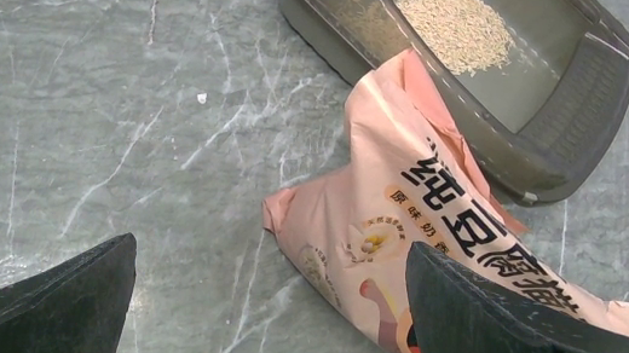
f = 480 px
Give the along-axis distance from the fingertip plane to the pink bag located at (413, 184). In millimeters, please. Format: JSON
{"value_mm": 78}

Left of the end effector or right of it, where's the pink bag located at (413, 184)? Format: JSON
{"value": "right"}

